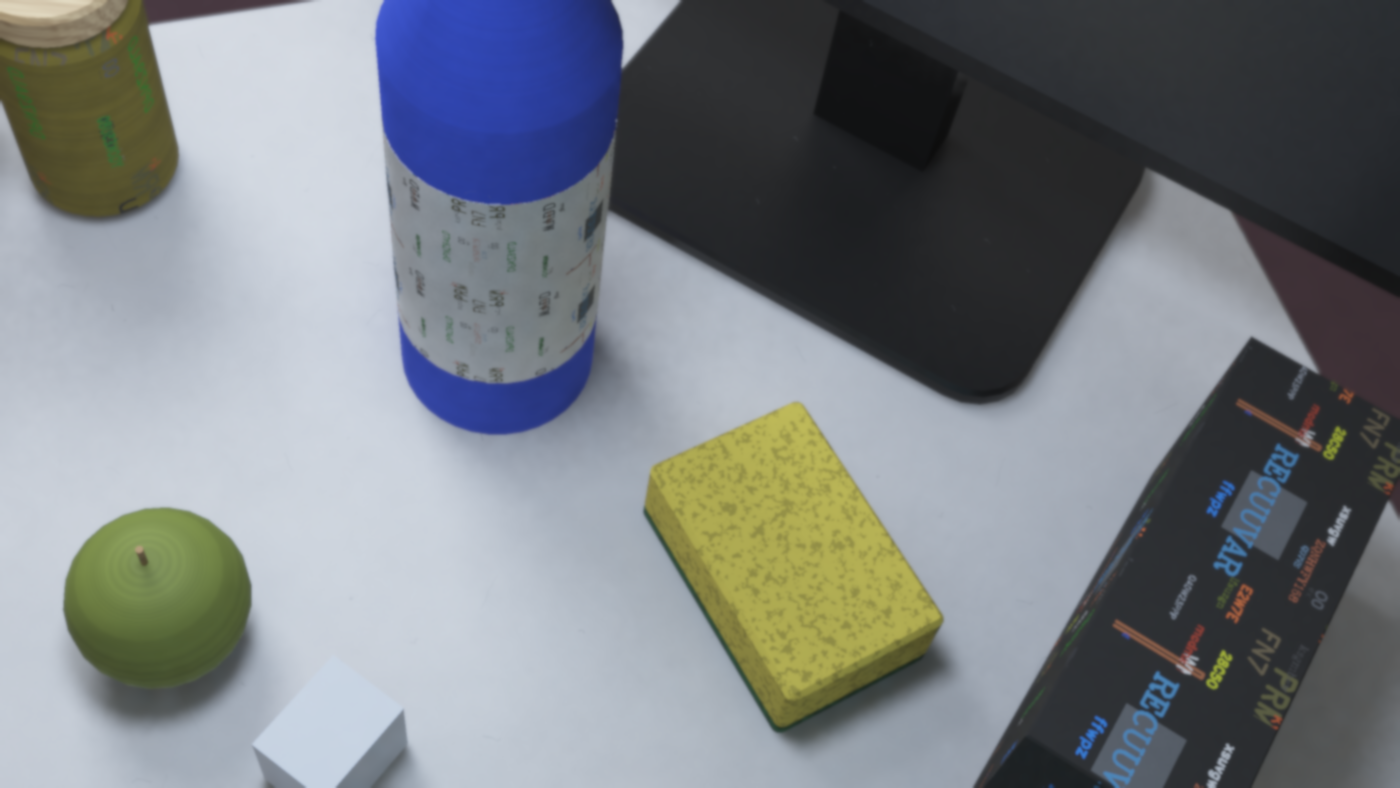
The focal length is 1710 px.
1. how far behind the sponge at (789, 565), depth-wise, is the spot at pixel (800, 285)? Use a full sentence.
Compared with the sponge at (789, 565), the spot at pixel (800, 285) is farther from the lens by 9.4 centimetres.
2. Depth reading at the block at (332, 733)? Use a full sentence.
The estimated depth of the block at (332, 733) from the camera is 56.4 centimetres.
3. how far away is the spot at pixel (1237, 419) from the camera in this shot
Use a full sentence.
The spot at pixel (1237, 419) is at a depth of 58.1 centimetres.
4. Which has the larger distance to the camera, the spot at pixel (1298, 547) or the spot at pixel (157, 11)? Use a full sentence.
Ranking the spot at pixel (1298, 547) and the spot at pixel (157, 11) by depth, the farther comes out as the spot at pixel (157, 11).
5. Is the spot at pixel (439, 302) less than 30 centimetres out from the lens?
No
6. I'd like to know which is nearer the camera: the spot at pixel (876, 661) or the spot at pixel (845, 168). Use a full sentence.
Comparing how far the spot at pixel (876, 661) and the spot at pixel (845, 168) are from the camera, the nearer is the spot at pixel (876, 661).
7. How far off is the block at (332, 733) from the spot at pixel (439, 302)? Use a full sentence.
The 3D distance between the spot at pixel (439, 302) and the block at (332, 733) comes to 15.0 centimetres.
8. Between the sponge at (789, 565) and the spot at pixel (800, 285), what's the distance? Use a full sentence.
The segment joining the sponge at (789, 565) and the spot at pixel (800, 285) has a length of 14.2 centimetres.
